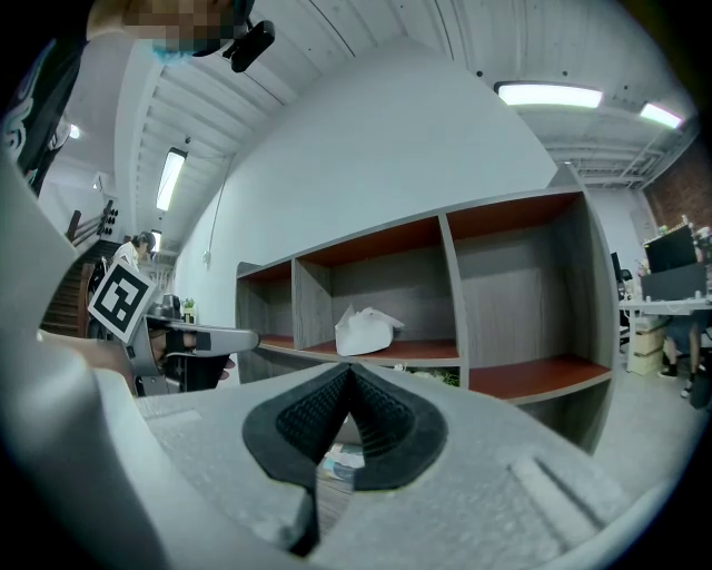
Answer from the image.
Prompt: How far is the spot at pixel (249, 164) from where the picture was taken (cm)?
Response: 99.5

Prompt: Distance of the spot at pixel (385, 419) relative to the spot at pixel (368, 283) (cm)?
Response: 34.5

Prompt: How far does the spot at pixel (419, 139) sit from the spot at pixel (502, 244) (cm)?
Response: 35.5

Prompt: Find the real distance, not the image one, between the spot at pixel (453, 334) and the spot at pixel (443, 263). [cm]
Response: 14.7

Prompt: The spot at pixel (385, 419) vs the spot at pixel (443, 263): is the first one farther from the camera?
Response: No.

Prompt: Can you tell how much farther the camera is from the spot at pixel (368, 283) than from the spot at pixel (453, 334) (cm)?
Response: 10.9

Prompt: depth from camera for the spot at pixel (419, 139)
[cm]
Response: 36.7

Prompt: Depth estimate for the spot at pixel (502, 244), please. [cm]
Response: 26.7

